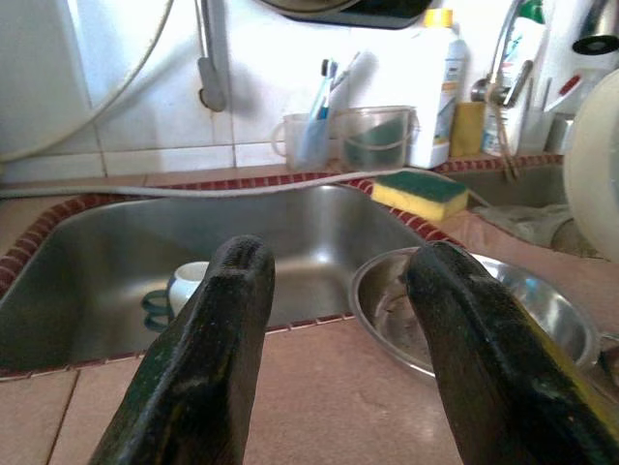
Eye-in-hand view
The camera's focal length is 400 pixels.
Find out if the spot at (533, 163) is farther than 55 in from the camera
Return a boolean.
False

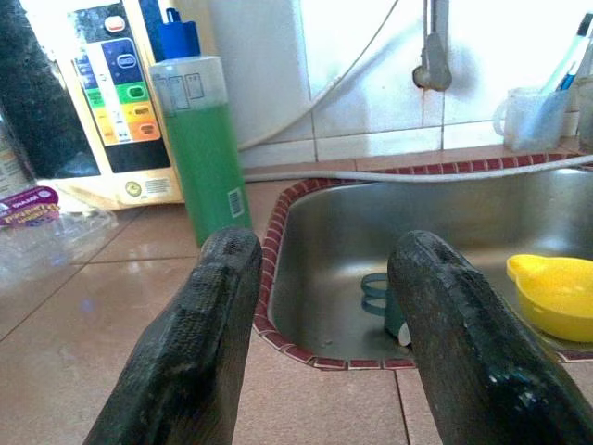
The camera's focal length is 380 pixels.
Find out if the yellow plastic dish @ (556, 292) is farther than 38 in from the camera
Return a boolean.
False

